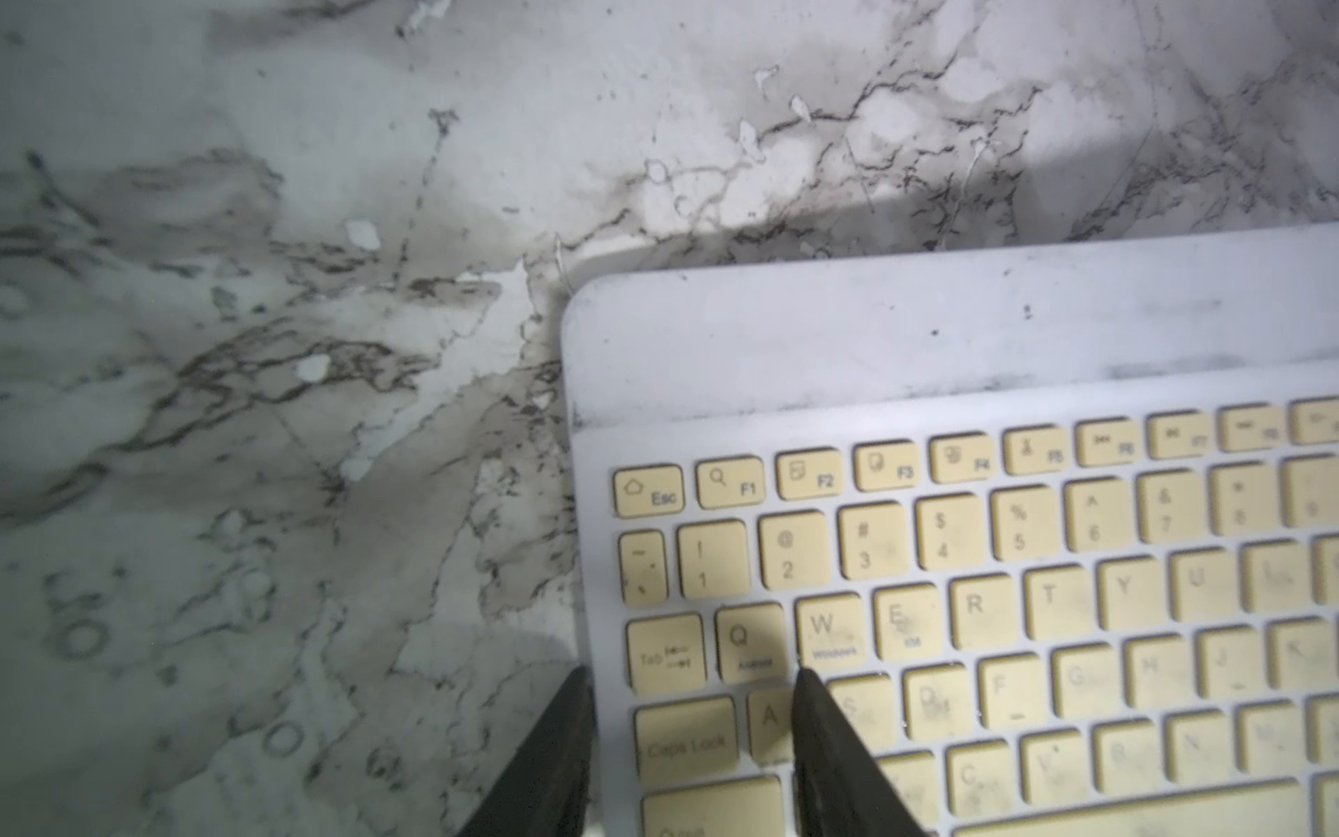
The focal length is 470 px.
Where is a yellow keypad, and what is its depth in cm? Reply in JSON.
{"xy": [959, 455], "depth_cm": 10.2}
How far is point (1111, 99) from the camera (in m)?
0.16
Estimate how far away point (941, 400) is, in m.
0.10
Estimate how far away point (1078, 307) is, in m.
0.10
